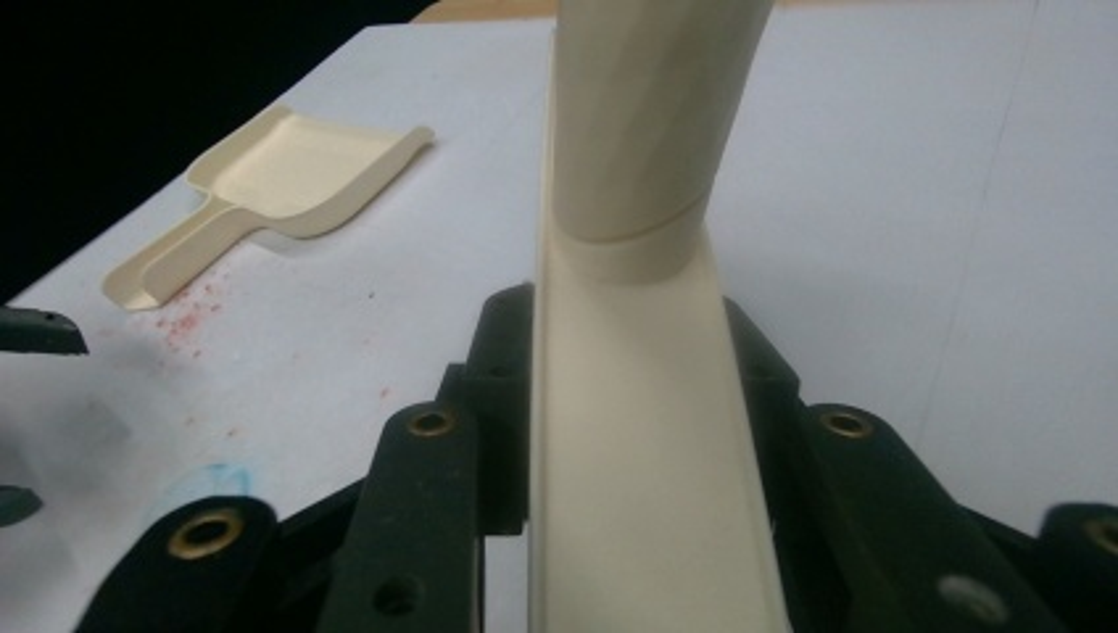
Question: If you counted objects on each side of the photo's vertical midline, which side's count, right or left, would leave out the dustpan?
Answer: Right

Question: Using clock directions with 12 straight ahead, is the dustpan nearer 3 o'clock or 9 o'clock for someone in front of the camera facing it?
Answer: 3 o'clock

